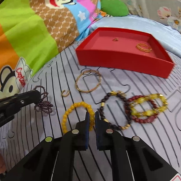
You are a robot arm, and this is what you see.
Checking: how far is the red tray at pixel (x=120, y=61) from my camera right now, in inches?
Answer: Around 6.9 inches
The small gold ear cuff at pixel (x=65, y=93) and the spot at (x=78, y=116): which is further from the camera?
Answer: The small gold ear cuff at pixel (x=65, y=93)
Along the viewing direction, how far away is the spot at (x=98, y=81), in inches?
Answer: Around 7.2 inches
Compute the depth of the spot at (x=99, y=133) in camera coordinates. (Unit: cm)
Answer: Around 7.7 centimeters
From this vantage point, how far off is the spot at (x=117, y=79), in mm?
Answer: Around 178 millimeters
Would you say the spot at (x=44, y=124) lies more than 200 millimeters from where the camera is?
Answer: No
